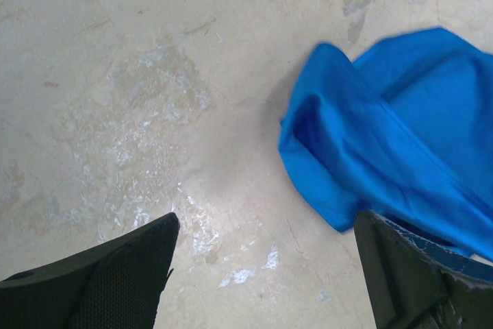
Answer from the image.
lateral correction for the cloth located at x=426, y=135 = right
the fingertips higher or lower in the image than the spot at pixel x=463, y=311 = higher
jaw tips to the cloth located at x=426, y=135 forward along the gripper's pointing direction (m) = 0.14
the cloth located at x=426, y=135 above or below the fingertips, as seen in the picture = above
